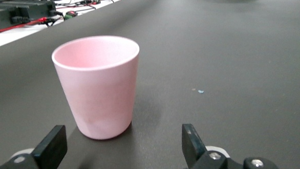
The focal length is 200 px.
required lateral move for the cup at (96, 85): left
